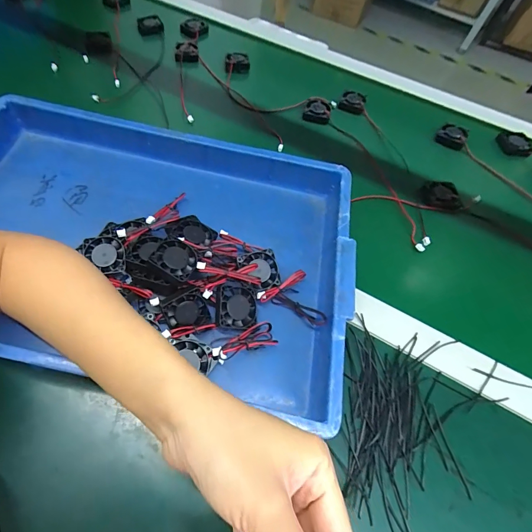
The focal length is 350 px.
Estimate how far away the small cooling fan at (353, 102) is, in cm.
54.4
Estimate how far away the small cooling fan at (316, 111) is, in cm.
52.8
